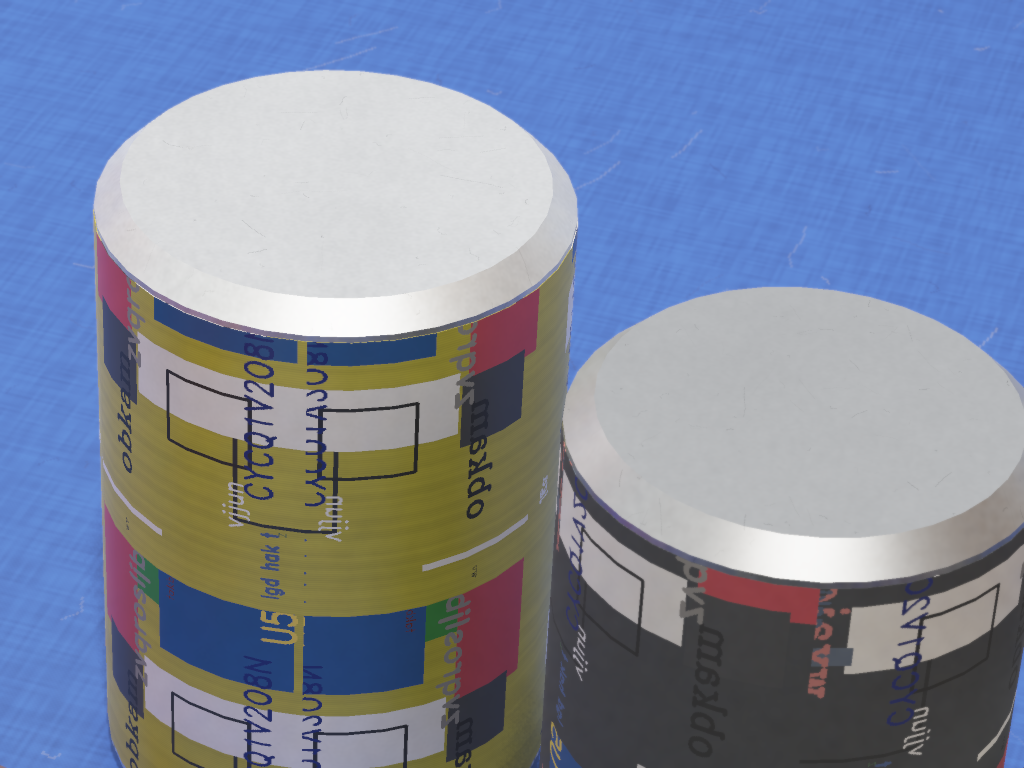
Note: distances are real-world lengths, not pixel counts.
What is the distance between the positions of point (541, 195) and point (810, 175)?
8.98 inches

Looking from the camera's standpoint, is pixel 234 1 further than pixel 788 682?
Yes

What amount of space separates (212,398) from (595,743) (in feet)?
0.271

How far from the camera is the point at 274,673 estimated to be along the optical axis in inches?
21.30

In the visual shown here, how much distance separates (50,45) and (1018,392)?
362 millimetres

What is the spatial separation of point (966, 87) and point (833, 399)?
0.328m

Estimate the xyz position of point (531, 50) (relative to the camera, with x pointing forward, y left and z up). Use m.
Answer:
(0.789, -0.004, 0.075)

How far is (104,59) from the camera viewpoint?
0.777 m

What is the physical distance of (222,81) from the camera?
0.772 meters

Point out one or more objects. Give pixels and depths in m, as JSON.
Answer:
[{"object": "can", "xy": [330, 426], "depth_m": 0.513}]

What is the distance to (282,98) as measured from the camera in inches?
21.69

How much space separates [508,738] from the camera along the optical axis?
568mm

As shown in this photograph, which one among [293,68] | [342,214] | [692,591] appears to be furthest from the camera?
[293,68]

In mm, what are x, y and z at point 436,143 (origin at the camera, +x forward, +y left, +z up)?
(542, 12, 37)

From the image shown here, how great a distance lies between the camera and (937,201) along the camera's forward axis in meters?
0.744

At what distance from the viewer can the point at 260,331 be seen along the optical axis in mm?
505

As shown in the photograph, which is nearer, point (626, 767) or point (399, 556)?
point (626, 767)

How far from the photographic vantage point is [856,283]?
0.716 m
